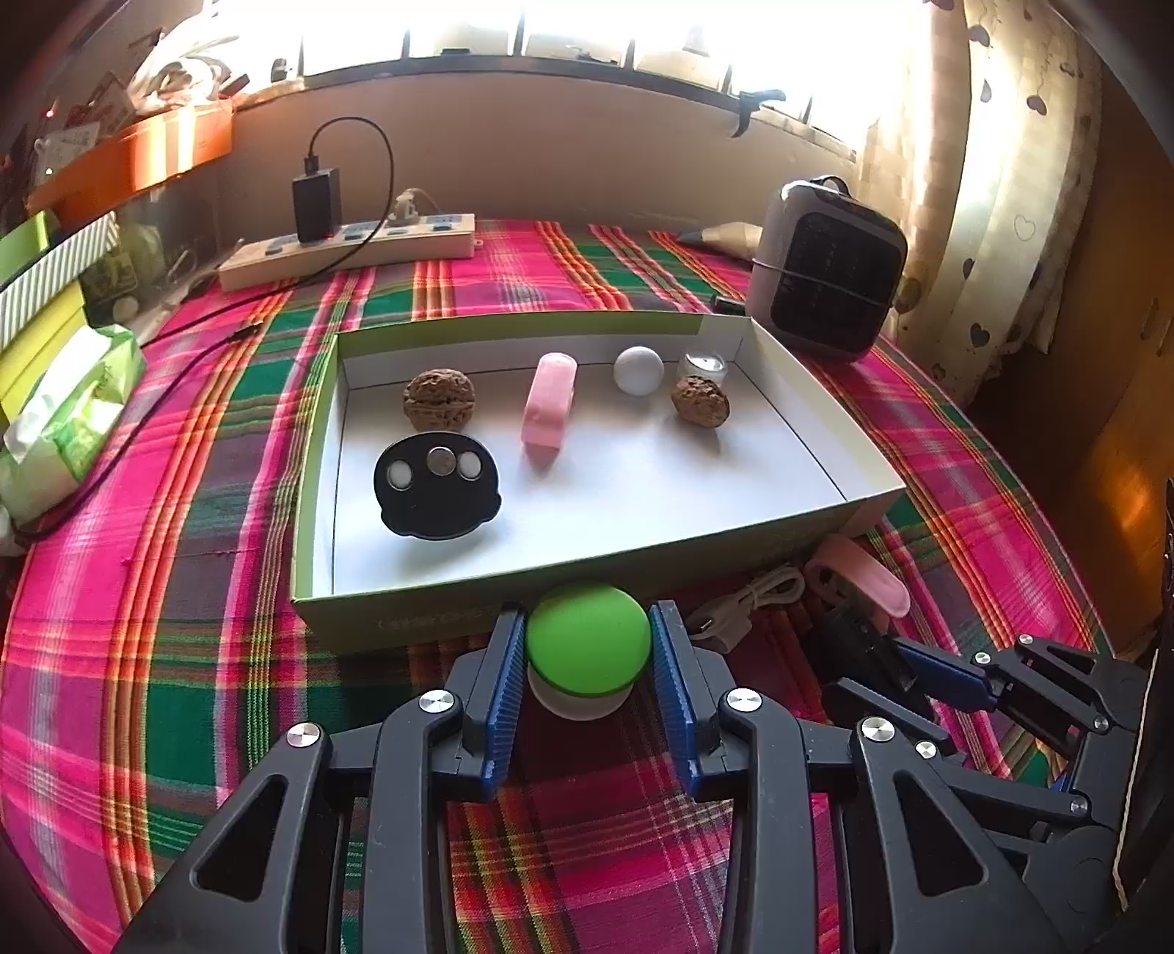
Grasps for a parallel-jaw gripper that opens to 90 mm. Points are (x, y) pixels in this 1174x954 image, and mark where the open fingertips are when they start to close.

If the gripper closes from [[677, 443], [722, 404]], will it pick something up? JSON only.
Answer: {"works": true}

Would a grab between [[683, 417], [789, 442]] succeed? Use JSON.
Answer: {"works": false, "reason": "finger_hits_object"}

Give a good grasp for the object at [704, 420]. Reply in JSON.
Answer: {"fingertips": [[662, 424], [731, 420]]}

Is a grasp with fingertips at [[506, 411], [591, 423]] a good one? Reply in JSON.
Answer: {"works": true}

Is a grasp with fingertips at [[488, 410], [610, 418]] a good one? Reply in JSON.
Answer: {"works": true}

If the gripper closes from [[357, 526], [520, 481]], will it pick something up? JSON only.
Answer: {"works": true}

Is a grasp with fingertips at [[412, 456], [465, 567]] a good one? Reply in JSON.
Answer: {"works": true}

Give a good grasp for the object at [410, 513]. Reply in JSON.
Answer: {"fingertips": [[360, 518], [518, 487]]}

